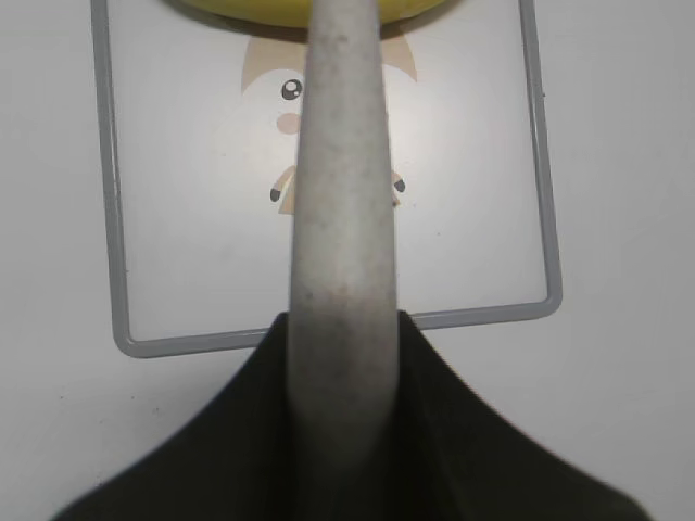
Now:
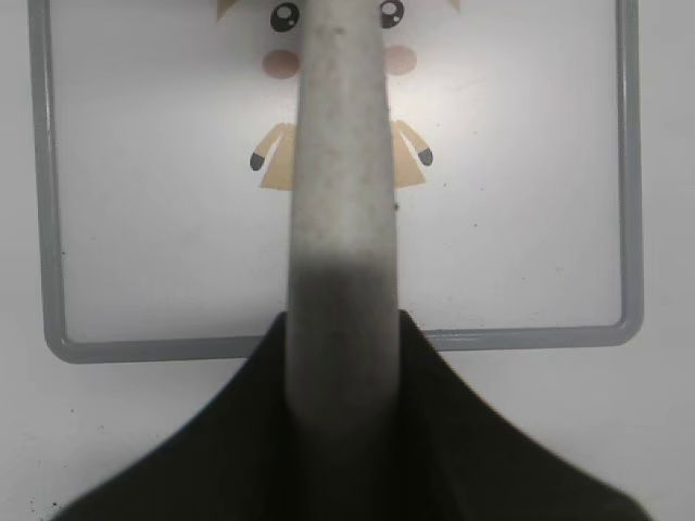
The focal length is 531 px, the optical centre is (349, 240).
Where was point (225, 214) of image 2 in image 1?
[252, 235]
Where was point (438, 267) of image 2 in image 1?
[413, 266]
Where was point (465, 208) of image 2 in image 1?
[430, 222]
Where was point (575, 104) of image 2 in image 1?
[502, 144]
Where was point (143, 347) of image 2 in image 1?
[192, 341]
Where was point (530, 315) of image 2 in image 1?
[482, 297]
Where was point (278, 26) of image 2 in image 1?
[287, 96]
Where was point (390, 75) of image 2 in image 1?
hidden
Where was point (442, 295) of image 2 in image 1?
[418, 287]
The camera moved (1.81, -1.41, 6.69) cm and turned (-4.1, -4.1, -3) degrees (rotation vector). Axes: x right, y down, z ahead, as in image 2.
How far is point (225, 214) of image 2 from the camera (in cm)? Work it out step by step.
In image 1: (252, 235)
Lens distortion: small
With the camera's turn undone = (252, 235) rotated by (4.1, 4.1, 3) degrees = (292, 193)
Parallax in x = 292 - 225 = 67 px
Pixels from centre = 292 - 349 = -57 px
Depth = (focal length · move right - pixels from centre · move ahead) / parallax = (531 · 1.81 - (-57) · 6.69) / 67 = (961.11 - (-381.33)) / 67 = 1342.44 / 67 = 20.0 cm
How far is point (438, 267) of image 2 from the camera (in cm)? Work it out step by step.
In image 1: (413, 266)
Lens distortion: small
With the camera's turn undone = (413, 266) rotated by (4.1, 4.1, 3) degrees = (451, 232)
Parallax in y = 232 - 267 = -35 px
Pixels from centre = 232 - 240 = -8 px
Depth = (focal length · move down - pixels from centre · move ahead) / parallax = (531 · (-1.41) - (-8) · 6.69) / (-35) = (-748.71 - (-53.52)) / (-35) = -695.19 / (-35) = 19.9 cm
